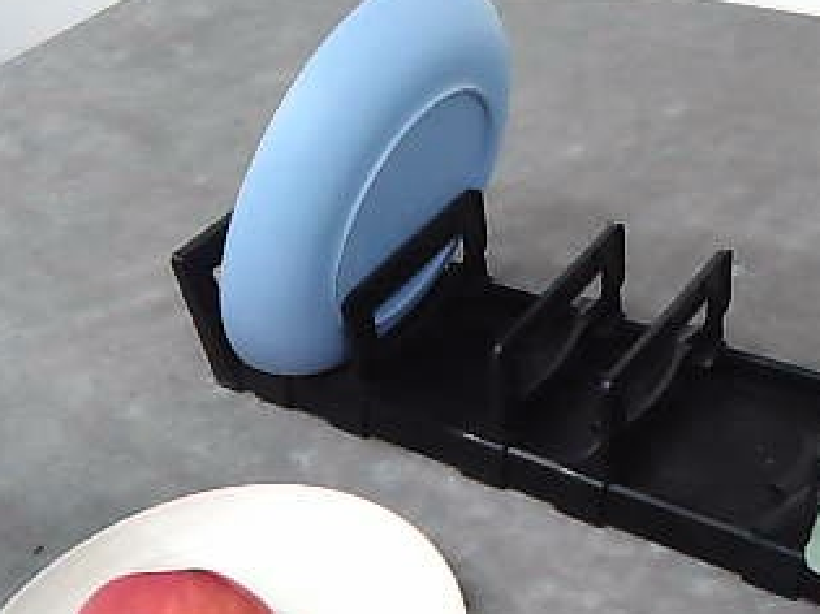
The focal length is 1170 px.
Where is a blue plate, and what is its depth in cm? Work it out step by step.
Pixel: (389, 120)
Edge pixels: (228, 333), (490, 3)
Apparent size = √((490 - 228)² + (333 - 3)²) = 421 px
Actual size ≈ 18.2 cm
Distance = focal length × actual size / apparent size = 1170 × 18.2 / 421 = 50.6 cm
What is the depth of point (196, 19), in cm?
96.7
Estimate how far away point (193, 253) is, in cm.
56.9
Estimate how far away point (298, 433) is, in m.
0.577
